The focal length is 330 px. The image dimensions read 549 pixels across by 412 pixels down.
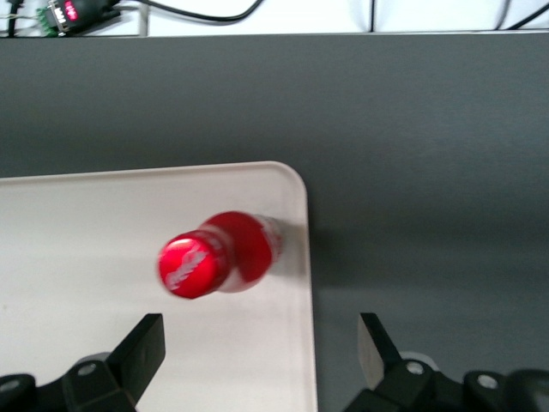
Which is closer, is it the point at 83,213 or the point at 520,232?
the point at 520,232

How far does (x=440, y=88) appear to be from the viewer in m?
0.32

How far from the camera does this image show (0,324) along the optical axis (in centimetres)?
32.6

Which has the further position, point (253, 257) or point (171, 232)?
point (171, 232)

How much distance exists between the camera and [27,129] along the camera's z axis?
339 mm

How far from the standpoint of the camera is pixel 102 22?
0.35 m

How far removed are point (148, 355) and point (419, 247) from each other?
25.9 centimetres

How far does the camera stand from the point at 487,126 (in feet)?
1.02

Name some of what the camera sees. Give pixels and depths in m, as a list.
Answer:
- bottle [220,254]: 0.141 m

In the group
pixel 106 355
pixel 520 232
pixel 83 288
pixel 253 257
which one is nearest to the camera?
pixel 106 355

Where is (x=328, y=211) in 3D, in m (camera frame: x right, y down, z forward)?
(0.047, 0.005, 0.315)

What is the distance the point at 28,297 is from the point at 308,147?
315 mm

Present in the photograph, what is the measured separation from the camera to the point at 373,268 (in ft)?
1.01

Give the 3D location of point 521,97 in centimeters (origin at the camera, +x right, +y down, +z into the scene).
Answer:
(23.0, -10.3, 31.1)

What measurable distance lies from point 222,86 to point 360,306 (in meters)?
0.25

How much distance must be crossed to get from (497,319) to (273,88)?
0.30 m

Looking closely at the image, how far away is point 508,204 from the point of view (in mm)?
305

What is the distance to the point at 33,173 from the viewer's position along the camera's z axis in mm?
335
